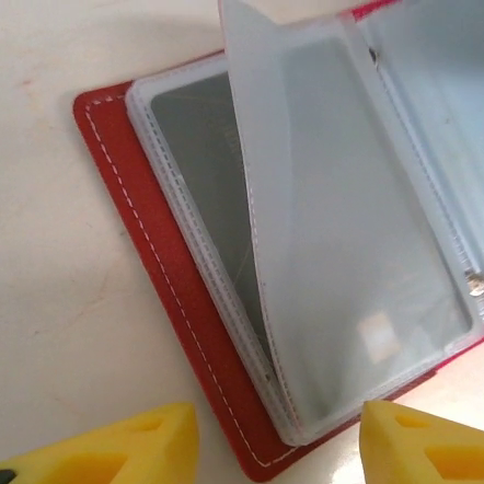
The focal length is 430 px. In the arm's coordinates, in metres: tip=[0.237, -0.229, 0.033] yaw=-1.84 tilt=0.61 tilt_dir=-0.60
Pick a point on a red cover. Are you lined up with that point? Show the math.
Red cover: pixel (263, 453)
Spot straight below the gripper: (266, 408)
Offset right in the image ≈ 0.000 m
Offset up in the image ≈ -0.011 m
Image right, in the arm's axes = (cos(yaw), sin(yaw)) = (cos(-1.84), sin(-1.84)) = (-0.266, -0.964)
Image up, in the arm's axes = (-sin(yaw), cos(yaw)) = (0.964, -0.266)
Move = offset right * image right + offset up * image up = 0.000 * (-0.266, -0.964) + (-0.011) * (0.964, -0.266) = (-0.011, 0.003) m
Target = tip + move = (0.237, -0.229) + (-0.011, 0.003) = (0.226, -0.226) m
Length of the move = sqrt((-0.011)^2 + 0.003^2) = 0.011 m
Lined up (within 0.02 m)? 0.011 < 0.02, so yes
